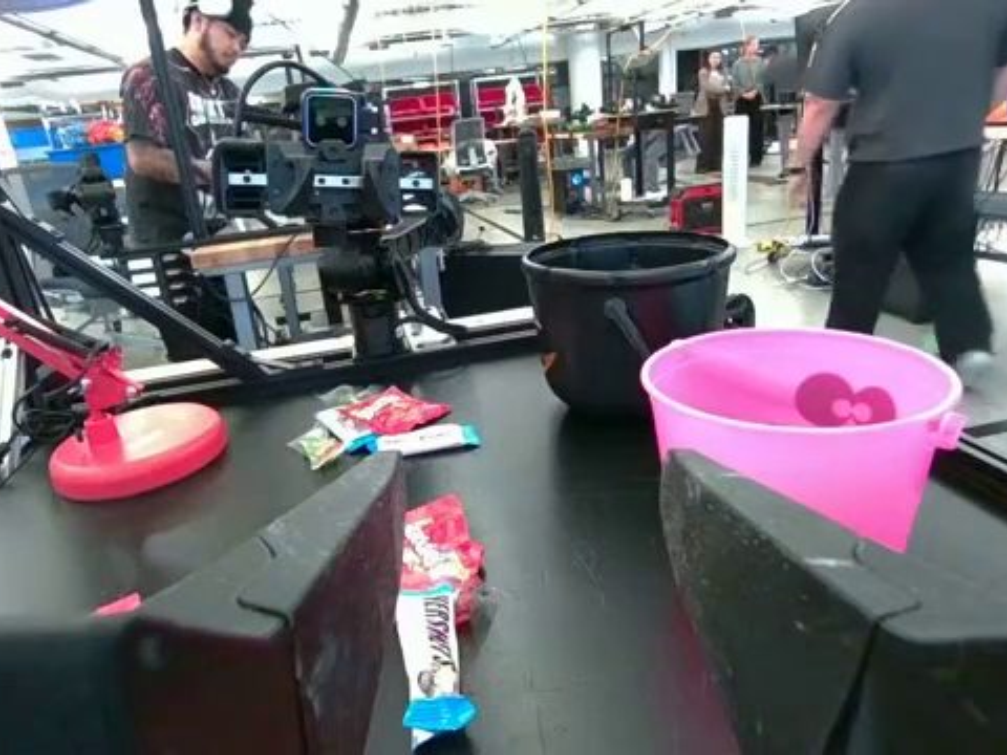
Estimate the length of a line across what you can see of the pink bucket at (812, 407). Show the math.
Real size ≈ 14.1 cm
Edges: (660, 352), (929, 459)
Size in pixels = √((929 − 660)² + (459 − 352)²) = 289 px
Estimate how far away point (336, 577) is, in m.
0.07
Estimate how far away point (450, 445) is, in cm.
56.9
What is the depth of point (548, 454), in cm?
54.0
